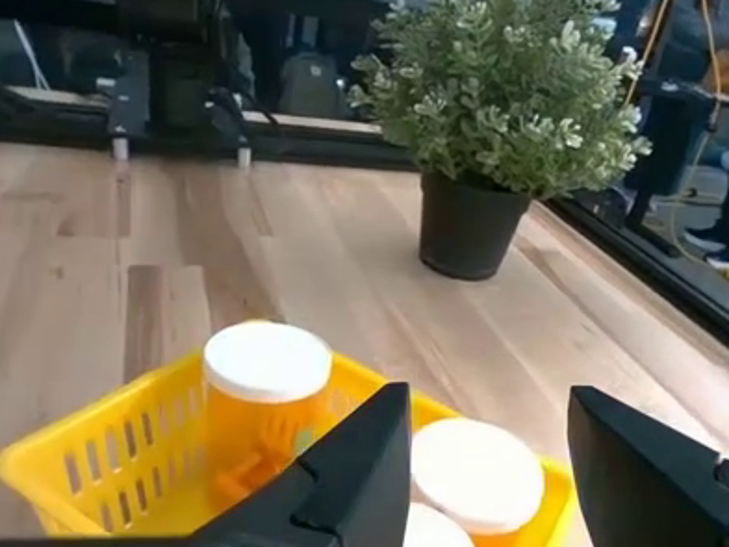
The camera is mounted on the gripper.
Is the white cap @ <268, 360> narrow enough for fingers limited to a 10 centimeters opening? Yes
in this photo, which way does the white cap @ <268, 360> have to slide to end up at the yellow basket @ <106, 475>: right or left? Left
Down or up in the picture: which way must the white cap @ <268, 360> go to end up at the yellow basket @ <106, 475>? Down
